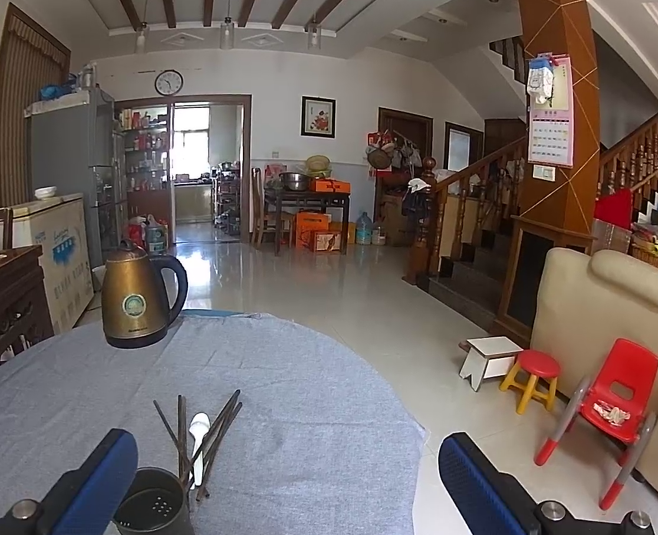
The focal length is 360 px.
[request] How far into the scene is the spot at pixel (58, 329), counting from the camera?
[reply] Estimated at 1710 mm.
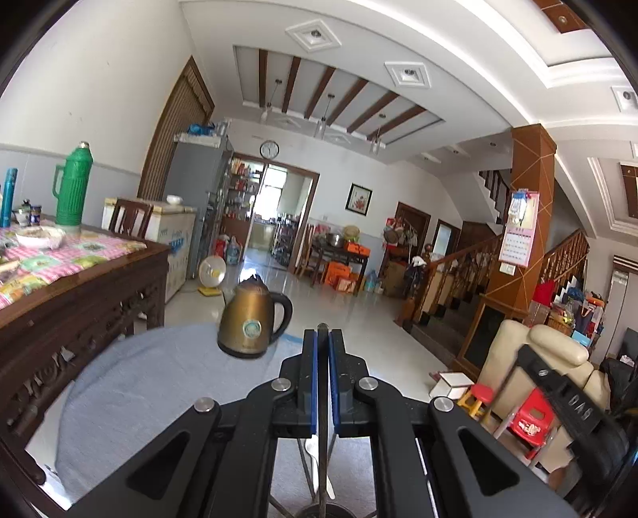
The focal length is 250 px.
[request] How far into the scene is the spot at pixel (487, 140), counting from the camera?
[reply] Estimated at 2527 mm.
